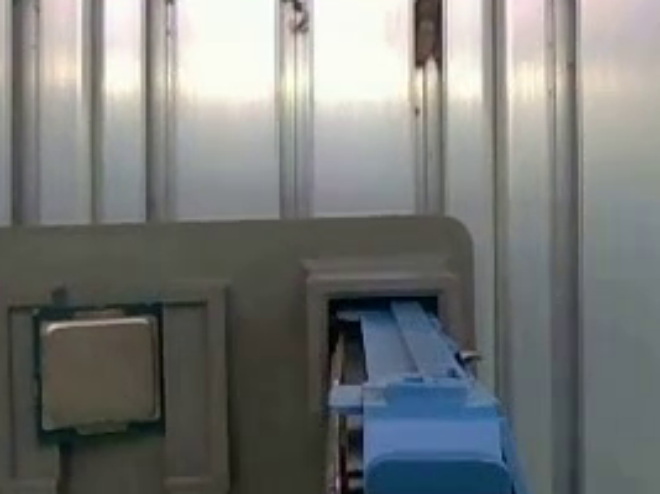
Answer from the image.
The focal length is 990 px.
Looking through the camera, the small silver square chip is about 27.3 centimetres away.
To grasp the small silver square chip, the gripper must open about 3.2 centimetres.
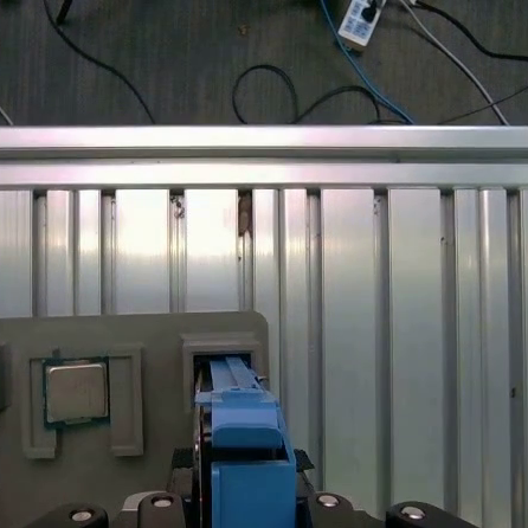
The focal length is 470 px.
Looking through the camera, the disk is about 13.0 centimetres away.
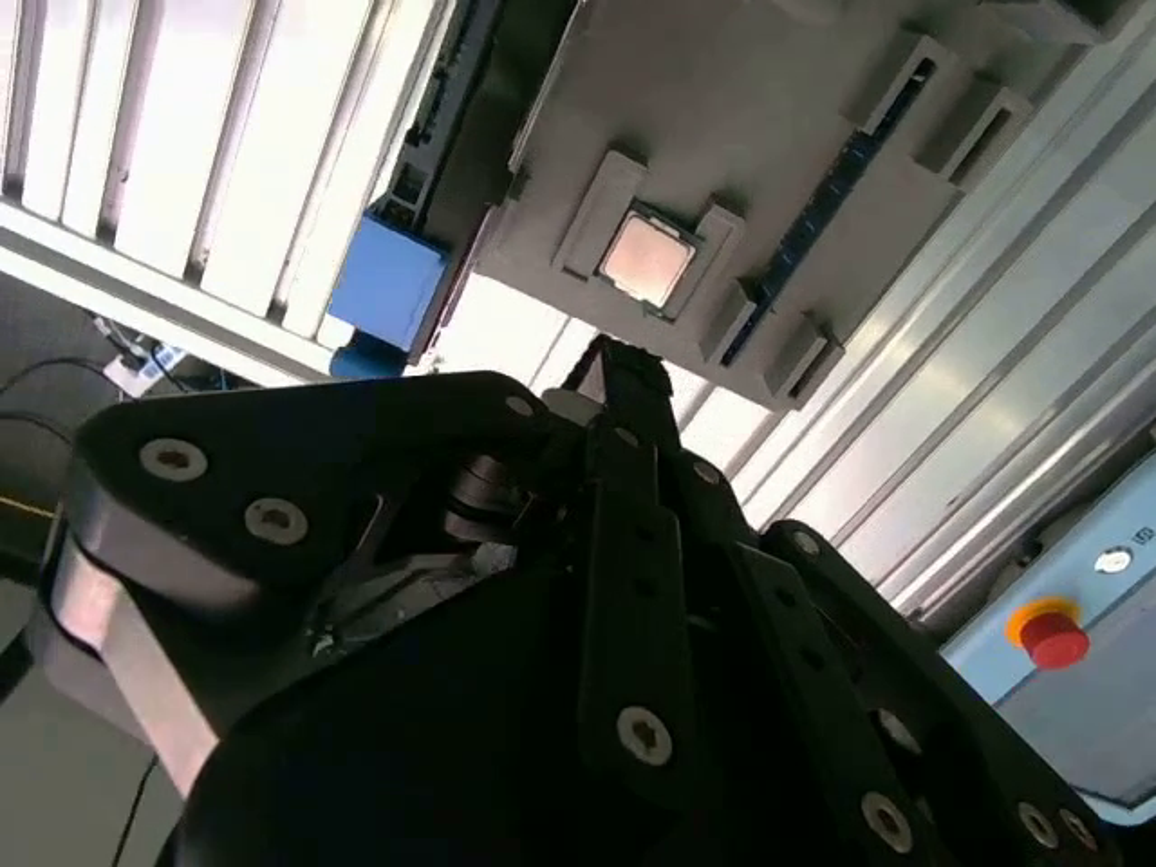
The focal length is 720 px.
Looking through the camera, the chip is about 30.4 centimetres away.
